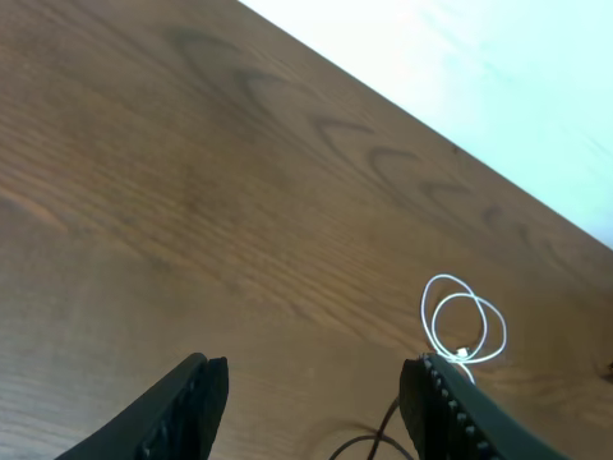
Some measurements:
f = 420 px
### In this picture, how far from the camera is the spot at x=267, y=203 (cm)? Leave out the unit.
49.4

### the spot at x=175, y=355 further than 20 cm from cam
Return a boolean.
True

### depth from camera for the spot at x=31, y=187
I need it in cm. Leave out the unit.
38.5

